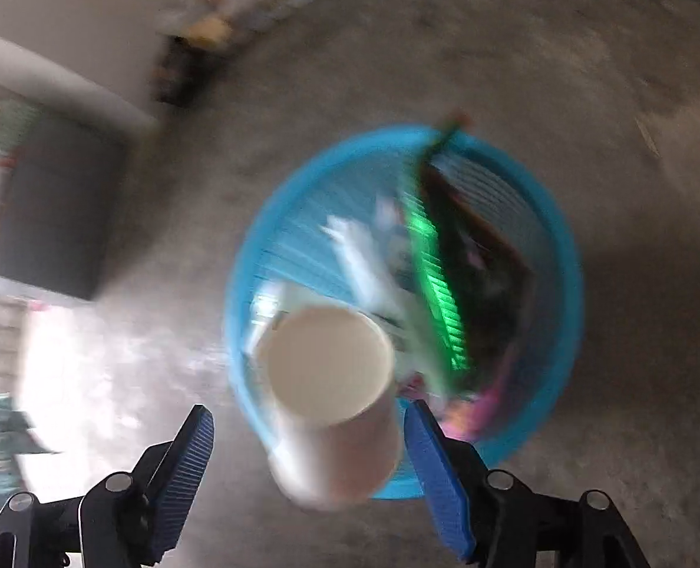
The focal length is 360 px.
Depth reading at the spot at x=270, y=276? No need to be exact. Answer: 30 cm
Point to a blue basket. Answer: x=555, y=262
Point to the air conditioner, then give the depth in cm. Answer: no air conditioner in this image
